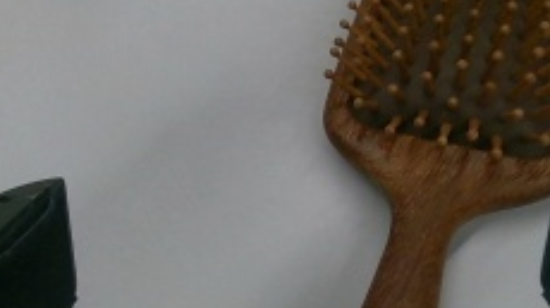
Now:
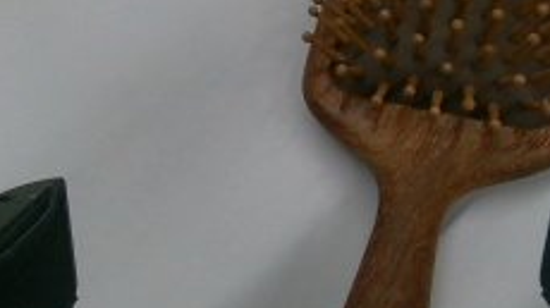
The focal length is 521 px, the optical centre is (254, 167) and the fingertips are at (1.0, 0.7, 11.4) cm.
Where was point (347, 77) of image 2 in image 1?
[364, 110]
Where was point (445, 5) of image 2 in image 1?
[453, 48]
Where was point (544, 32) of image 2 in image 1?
[541, 73]
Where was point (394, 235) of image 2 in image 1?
[405, 252]
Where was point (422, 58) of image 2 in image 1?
[431, 94]
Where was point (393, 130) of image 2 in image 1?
[405, 158]
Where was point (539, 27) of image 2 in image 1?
[538, 69]
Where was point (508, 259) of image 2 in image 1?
[512, 280]
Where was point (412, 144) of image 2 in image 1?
[422, 171]
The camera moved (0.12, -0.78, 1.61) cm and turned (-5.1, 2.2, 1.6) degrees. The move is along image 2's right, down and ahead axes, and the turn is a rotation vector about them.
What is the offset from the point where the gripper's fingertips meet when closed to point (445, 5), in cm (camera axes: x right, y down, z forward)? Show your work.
Same point in image 1: (453, 48)
Lens distortion: small
Corrected for the turn = (453, 48) rotated by (5.1, -2.2, -1.6) degrees = (431, -5)
Disparity in x = 431 - 445 = -14 px
Pixels from centre = 431 - 254 = 177 px
Depth = (focal length × move right - pixels from centre × move ahead) / disparity = (521 × 0.12 - 177 × 1.61) / (-14) = (62.52 - 284.97) / (-14) = -222.45 / (-14) = 15.9 cm
Right of the camera = (x - centre x) × depth / focal length = (445 - 254) × 15.9 / 521 = 5.8 cm
Down from the camera = (y - centre y) × depth / focal length = (5 - 167) × 15.9 / 521 = -4.9 cm
Offset = (right, down, depth) - fingertips = (5.8, -4.9, 15.9) - (1.0, 0.7, 11.4) = (4.8, -5.6, 4.5) cm
Between the fingers? no
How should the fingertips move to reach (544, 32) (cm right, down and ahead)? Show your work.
Same point in image 1: (541, 73)
Lens distortion: small
Corrected for the turn = (541, 73) rotated by (5.1, -2.2, -1.6) degrees = (518, 19)
Disparity in x = 518 - 544 = -26 px
Pixels from centre = 518 - 254 = 264 px
Depth = (focal length × move right - pixels from centre × move ahead) / disparity = (521 × 0.12 - 264 × 1.61) / (-26) = (62.52 - 425.04) / (-26) = -362.52 / (-26) = 13.9 cm
Right of the camera = (x - centre x) × depth / focal length = (544 - 254) × 13.9 / 521 = 7.7 cm
Down from the camera = (y - centre y) × depth / focal length = (32 - 167) × 13.9 / 521 = -3.6 cm
Offset = (right, down, depth) - fingertips = (7.7, -3.6, 13.9) - (1.0, 0.7, 11.4) = (6.7, -4.3, 2.5) cm
Between the fingers? no
